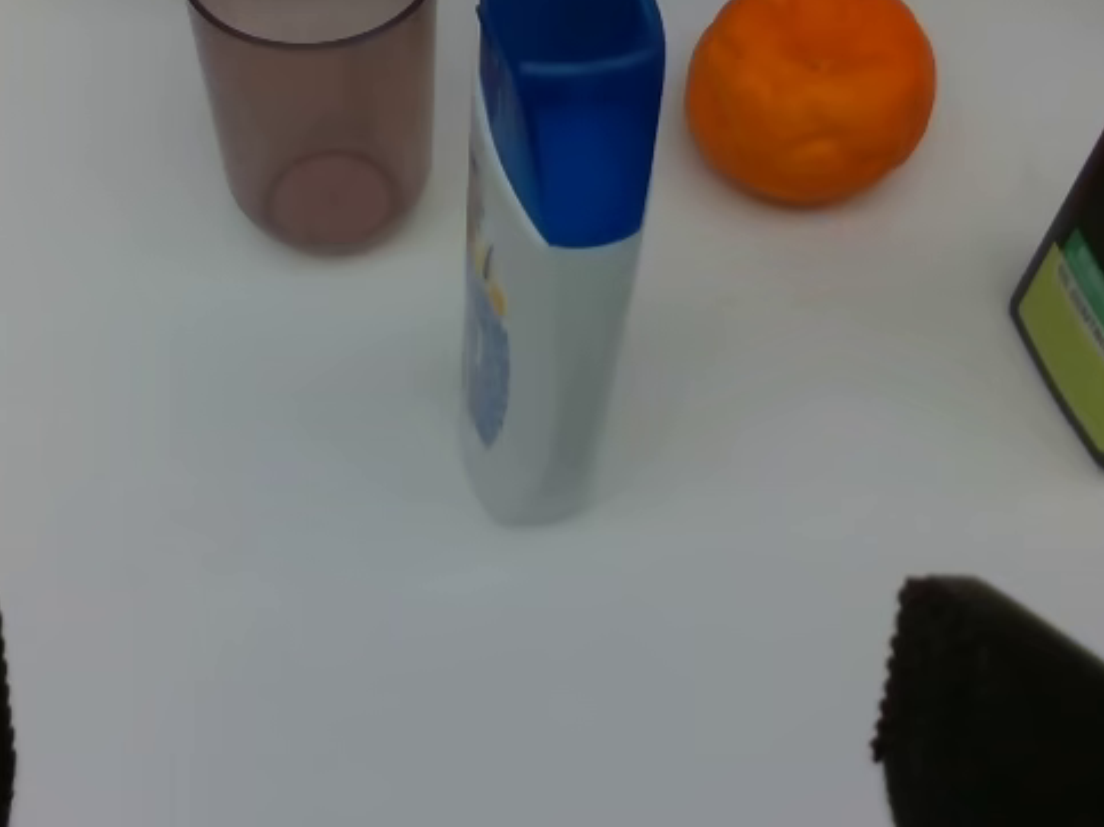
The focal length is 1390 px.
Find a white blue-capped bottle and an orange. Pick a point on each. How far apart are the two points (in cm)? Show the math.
White blue-capped bottle: pixel (572, 49), depth ≈ 25.7 cm
Orange: pixel (810, 83), depth ≈ 40.9 cm
Offset across the image ≈ 8.9 cm
Depth offset = 40.9 − 25.7 = 15.2 cm
Straight-line distance = √(offset across the image² + depth offset²) = √(8.9² + 15.2²) = 17.6 cm
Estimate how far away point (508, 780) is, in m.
0.34
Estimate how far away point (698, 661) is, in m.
0.36
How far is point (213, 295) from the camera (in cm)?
42.9
